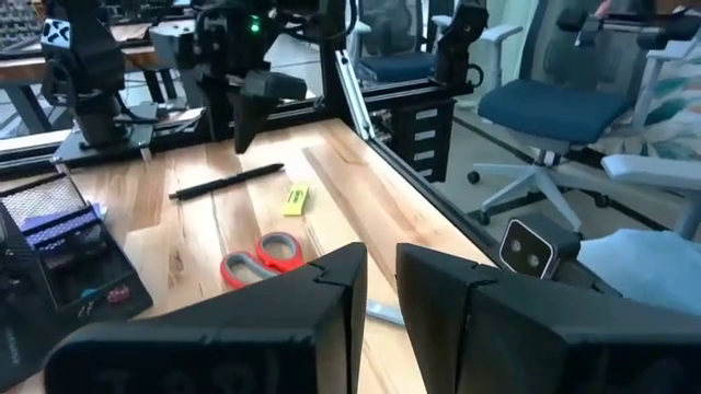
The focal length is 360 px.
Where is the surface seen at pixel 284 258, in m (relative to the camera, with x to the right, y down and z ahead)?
(-0.064, 0.055, 0.330)

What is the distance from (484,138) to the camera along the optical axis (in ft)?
8.503

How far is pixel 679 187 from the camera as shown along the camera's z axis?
2.358 ft

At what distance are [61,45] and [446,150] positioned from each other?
25.15 inches

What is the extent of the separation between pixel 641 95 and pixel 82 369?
77.50 inches

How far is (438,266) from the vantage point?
2.93 inches

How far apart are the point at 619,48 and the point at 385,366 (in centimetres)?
193.1

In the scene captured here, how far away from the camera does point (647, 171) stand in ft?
2.384

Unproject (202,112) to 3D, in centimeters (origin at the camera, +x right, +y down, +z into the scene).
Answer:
(-24.3, -14.2, 57.1)

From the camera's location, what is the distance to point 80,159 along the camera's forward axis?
0.492m

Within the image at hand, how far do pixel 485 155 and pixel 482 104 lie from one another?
2.521 ft

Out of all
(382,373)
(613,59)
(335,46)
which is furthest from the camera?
(613,59)

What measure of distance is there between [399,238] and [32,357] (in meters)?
0.300

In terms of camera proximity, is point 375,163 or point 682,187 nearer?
point 375,163

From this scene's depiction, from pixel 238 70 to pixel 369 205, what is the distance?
19.8 centimetres

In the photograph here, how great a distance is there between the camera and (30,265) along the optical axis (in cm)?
24.6

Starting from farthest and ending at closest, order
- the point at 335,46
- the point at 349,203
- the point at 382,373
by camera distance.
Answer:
the point at 335,46
the point at 349,203
the point at 382,373

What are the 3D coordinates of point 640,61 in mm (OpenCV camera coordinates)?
(1241, -597, 1515)

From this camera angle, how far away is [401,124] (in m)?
0.674

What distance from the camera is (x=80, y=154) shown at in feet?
1.625

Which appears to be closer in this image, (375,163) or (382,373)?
(382,373)

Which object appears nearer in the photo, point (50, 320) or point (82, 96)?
point (50, 320)

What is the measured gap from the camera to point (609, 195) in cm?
188.5
